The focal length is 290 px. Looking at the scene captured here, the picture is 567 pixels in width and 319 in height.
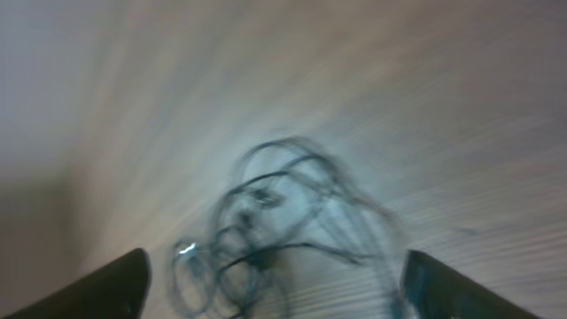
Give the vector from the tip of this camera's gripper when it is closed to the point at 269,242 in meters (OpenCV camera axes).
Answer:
(-0.011, 0.053, 0.207)

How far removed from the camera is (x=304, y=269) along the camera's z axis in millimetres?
275

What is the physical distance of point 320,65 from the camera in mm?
247

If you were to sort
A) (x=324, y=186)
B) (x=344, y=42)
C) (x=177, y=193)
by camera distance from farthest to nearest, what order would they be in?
(x=177, y=193) → (x=324, y=186) → (x=344, y=42)

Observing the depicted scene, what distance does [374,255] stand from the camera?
22.8 centimetres

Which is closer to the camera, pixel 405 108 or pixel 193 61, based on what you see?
pixel 405 108

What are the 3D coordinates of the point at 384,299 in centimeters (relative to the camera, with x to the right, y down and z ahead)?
(8.2, 11.1, 22.5)

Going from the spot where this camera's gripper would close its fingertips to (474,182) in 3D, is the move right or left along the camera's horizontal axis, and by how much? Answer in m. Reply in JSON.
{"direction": "right", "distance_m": 0.123}

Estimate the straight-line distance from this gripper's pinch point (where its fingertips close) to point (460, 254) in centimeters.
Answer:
15.5

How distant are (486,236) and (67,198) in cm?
97.2

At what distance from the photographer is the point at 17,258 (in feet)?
2.59

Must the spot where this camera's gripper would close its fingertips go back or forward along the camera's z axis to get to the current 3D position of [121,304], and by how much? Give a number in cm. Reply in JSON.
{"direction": "back", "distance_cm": 1.7}

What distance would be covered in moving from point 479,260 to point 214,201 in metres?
0.28

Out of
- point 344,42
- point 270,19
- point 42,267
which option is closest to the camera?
point 344,42

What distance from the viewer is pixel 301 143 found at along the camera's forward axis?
266 millimetres

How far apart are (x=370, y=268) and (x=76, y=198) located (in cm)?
80.3

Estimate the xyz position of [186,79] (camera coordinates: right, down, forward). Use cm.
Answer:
(-12.4, -10.5, 37.8)

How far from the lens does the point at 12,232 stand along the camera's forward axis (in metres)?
0.81

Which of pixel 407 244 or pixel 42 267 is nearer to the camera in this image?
pixel 407 244

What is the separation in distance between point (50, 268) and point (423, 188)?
1.03 metres

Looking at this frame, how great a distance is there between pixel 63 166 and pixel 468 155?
3.183 feet

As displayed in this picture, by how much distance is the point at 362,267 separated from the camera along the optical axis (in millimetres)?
235

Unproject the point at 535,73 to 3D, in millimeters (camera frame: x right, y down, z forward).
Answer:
(142, -48, 158)

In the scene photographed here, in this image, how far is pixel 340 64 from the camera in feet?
0.77

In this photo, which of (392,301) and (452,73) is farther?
(392,301)

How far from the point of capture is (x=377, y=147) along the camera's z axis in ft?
0.72
